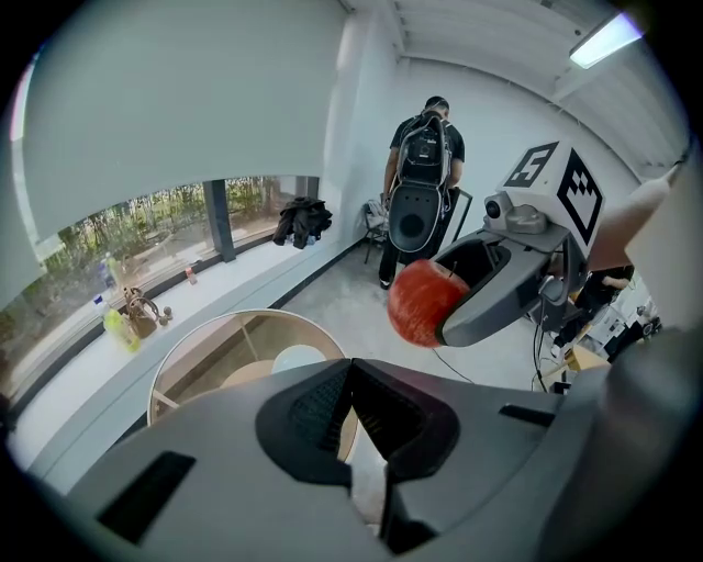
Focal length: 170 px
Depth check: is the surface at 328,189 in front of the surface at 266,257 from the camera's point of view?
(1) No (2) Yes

1

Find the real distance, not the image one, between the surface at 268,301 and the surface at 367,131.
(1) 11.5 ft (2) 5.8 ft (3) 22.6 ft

2

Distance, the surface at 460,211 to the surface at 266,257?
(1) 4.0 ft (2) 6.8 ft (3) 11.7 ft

2

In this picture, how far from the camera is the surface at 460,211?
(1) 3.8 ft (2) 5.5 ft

2

